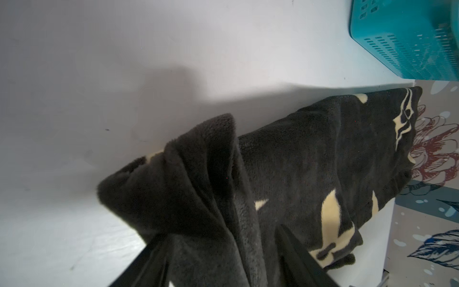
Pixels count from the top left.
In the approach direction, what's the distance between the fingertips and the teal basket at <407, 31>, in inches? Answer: roughly 7.0 inches
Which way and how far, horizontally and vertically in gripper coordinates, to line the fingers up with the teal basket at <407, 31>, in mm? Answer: 228 millimetres right and 112 millimetres up
